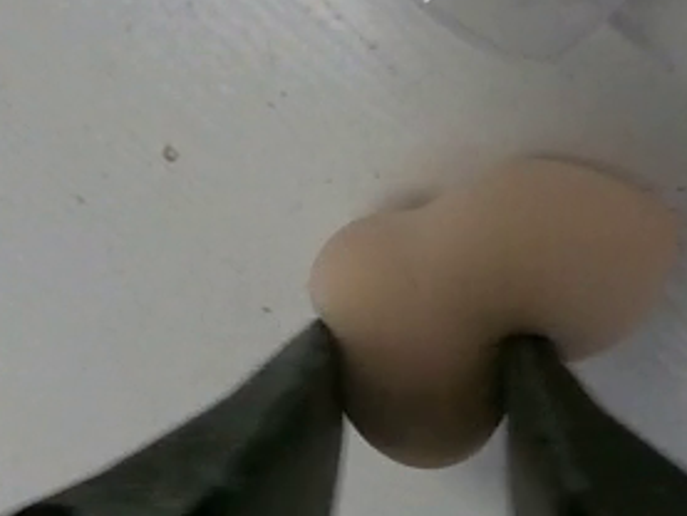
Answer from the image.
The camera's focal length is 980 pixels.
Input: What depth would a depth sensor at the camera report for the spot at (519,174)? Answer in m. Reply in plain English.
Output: Close to 0.132 meters.
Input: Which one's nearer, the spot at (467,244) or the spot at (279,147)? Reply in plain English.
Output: The spot at (467,244), by the look of it.
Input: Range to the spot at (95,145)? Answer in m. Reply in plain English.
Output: Depth: 0.171 meters.
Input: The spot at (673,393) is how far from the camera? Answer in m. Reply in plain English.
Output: The camera is 0.159 meters from the spot at (673,393).
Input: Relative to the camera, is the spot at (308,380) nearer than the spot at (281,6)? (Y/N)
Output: Y
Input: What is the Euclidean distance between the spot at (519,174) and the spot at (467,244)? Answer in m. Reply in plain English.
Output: The distance is about 0.012 meters.
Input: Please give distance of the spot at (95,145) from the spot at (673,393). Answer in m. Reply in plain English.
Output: The distance is about 0.106 meters.
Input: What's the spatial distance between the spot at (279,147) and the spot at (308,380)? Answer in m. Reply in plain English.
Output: It comes to 0.050 meters.
